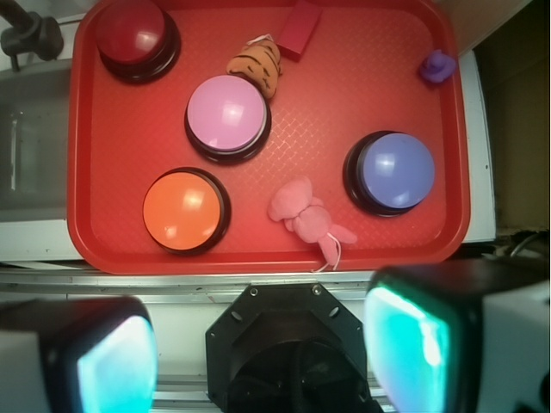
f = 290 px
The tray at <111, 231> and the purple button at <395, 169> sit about 286 millimeters from each other.
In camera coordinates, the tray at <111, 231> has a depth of 288 millimeters.
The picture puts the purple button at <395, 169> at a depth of 259 millimeters.
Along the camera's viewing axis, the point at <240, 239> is 292 millimeters out.
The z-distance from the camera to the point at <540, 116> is 249 millimeters.
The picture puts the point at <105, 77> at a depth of 294 millimeters.
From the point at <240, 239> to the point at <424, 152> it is 197 millimeters.
